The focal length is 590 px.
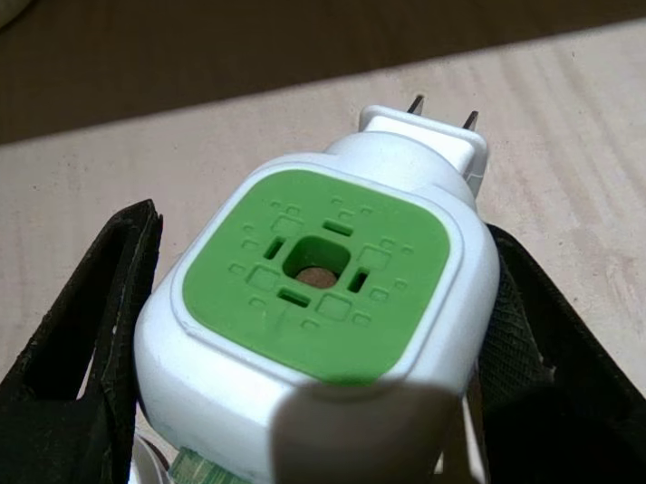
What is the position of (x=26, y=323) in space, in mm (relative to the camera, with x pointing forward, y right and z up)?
(188, -101, -28)

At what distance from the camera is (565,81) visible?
0.743 ft

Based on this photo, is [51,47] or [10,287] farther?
[51,47]

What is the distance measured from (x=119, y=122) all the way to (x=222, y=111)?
0.142 feet

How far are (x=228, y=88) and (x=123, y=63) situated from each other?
0.05 metres

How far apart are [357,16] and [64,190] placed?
141 mm

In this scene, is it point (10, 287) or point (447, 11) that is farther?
point (447, 11)

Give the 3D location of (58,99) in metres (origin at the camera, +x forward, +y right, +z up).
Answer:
(0.240, -0.115, 0.062)

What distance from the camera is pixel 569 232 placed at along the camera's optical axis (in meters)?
0.20

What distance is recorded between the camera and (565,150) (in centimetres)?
21.3

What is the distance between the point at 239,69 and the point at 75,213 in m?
0.09

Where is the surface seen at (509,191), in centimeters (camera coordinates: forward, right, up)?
(20.4, 6.2, 1.7)

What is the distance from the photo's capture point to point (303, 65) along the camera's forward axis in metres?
0.24

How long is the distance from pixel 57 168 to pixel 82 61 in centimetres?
5.8

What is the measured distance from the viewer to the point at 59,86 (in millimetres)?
243

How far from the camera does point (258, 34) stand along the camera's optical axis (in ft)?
0.82

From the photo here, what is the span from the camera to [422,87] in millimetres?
229

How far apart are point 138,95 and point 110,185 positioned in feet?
0.15

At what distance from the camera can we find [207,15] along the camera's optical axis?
0.26 m

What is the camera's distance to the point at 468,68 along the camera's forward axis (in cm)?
23.2
